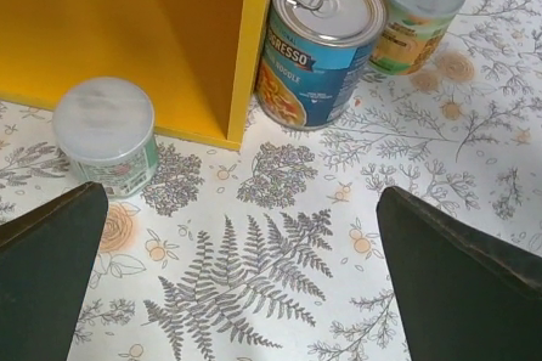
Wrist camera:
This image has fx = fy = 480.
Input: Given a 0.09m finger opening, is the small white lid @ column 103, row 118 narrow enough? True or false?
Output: True.
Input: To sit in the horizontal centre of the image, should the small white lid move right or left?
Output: Right.
